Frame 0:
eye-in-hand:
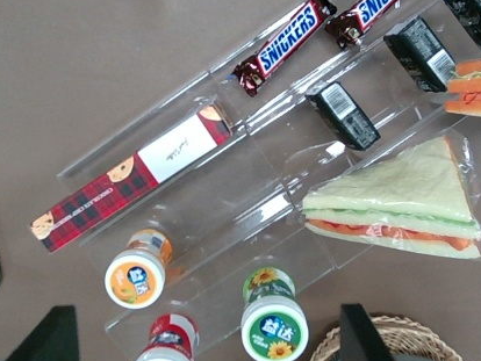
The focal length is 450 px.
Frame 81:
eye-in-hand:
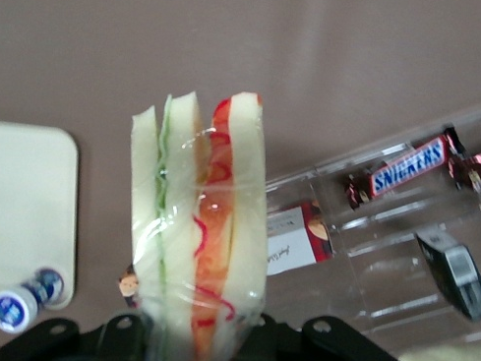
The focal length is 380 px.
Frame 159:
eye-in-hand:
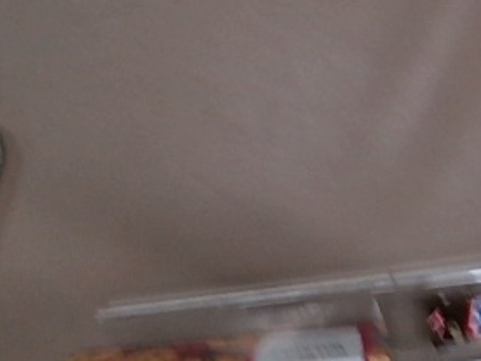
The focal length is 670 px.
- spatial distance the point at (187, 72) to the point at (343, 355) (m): 0.257
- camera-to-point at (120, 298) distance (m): 0.561
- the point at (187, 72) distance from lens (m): 0.555
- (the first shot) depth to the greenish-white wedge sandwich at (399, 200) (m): 0.358
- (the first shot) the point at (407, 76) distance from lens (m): 0.548
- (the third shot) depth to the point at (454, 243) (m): 0.525
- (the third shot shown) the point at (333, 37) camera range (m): 0.540
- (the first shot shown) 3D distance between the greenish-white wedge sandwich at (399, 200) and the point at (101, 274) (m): 0.413
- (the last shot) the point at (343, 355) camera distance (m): 0.443
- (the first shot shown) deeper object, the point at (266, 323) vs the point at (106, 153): point at (106, 153)
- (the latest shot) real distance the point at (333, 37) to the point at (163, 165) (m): 0.170
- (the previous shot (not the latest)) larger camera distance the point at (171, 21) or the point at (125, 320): point at (171, 21)
